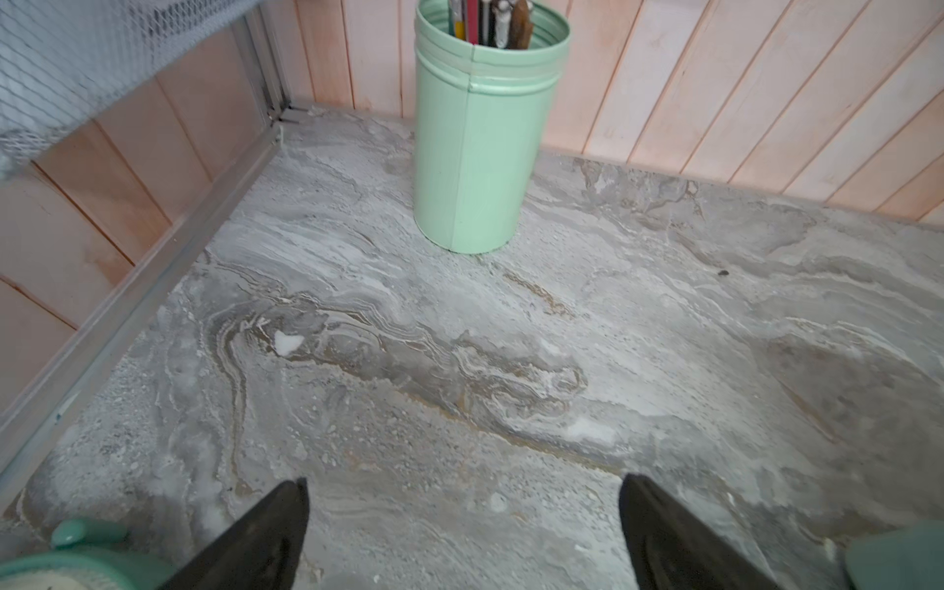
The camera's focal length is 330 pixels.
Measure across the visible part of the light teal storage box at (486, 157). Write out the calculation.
True size ≈ 15.0 cm
Edge pixels: (483, 252), (491, 47)
Size in pixels = sqrt((491 - 483)^2 + (252 - 47)^2) = 205 px
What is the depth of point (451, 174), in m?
0.247
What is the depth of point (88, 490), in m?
0.182
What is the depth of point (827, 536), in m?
0.211
